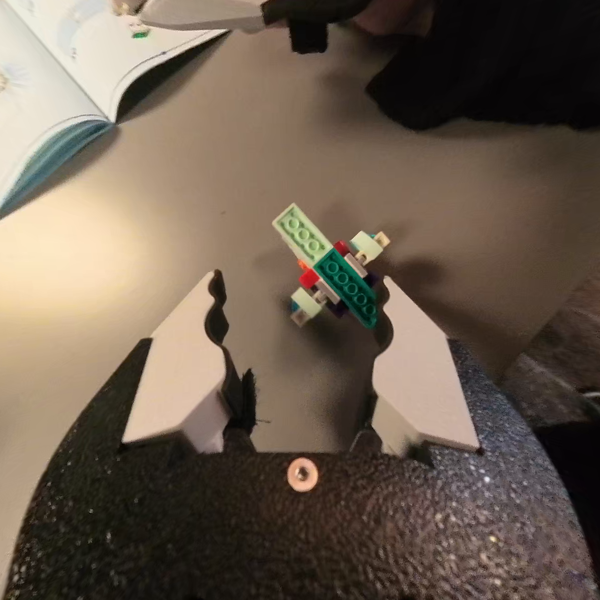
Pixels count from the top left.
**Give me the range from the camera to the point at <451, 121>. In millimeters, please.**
179mm.

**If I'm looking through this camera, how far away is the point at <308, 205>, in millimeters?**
177mm.

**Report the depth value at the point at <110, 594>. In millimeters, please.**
37mm.

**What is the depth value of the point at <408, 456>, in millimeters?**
65mm.

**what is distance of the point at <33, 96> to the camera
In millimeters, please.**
183mm.

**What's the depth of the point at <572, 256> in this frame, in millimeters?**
160mm.

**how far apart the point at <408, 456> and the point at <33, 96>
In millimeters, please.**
314mm.

